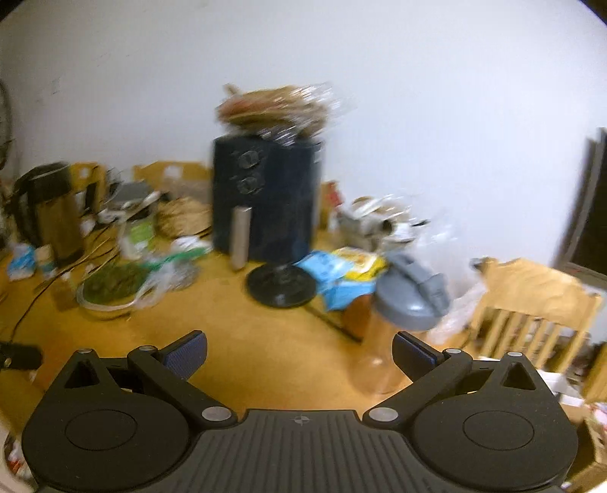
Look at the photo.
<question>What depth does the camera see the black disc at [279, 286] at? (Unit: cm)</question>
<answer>Somewhere near 56.5 centimeters.</answer>
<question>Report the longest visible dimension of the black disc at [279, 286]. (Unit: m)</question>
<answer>Maybe 0.141 meters.</answer>
